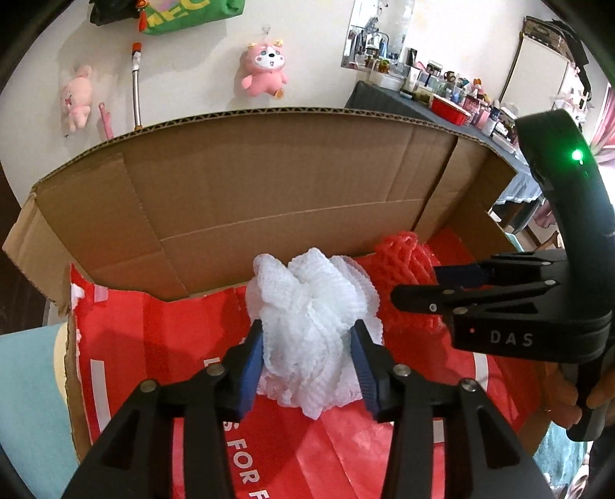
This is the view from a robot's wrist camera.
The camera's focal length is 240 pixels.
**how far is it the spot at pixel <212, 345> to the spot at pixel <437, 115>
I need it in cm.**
99.0 centimetres

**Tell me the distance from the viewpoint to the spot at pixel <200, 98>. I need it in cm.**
68.5 centimetres

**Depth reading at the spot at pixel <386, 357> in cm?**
8.8 centimetres

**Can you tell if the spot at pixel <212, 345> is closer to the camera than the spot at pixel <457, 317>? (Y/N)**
N

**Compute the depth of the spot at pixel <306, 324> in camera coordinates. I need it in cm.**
11.3 centimetres

